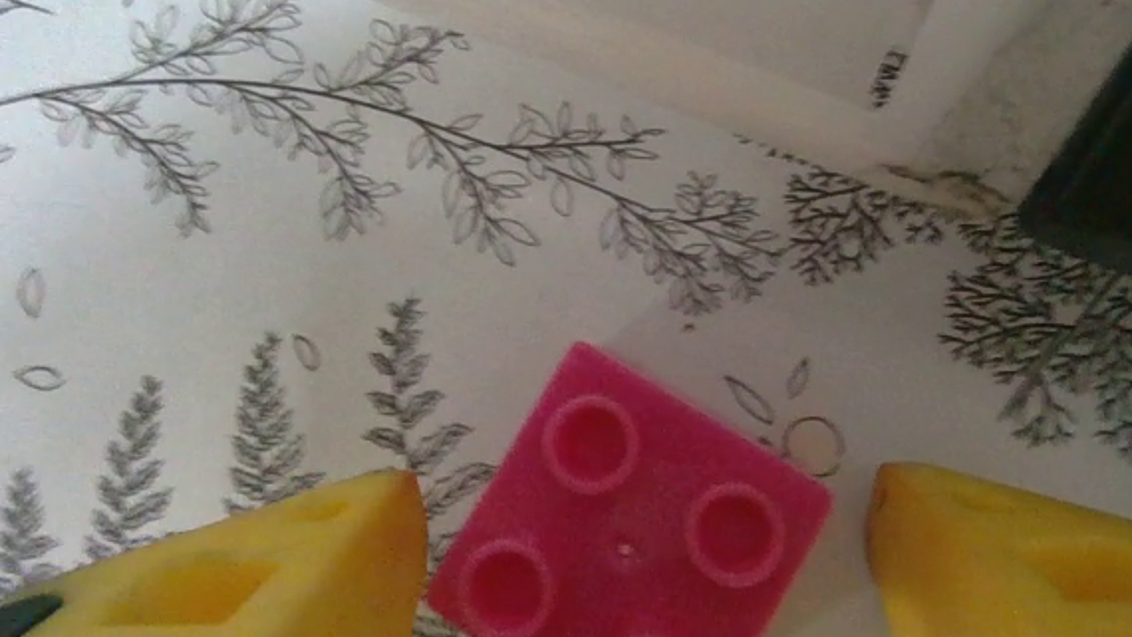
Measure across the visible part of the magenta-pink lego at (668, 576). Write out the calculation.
Physical size ≈ 3.0 cm
Endpoints: (498, 474), (763, 634)
Size in the image = sqrt((763 - 498)^2 + (634 - 474)^2) = 310 px
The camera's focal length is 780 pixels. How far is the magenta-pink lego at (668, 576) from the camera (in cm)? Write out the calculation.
Distance from the camera = focal length * physical size / size in the image = 780 * 3.0 / 310 = 7.5 cm
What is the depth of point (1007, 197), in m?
0.070
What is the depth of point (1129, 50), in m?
0.058
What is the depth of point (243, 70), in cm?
11.3
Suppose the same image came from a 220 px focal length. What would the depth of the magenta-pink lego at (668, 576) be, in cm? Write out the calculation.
Distance from the camera = focal length * physical size / size in the image = 220 * 3.0 / 310 = 2.1 cm
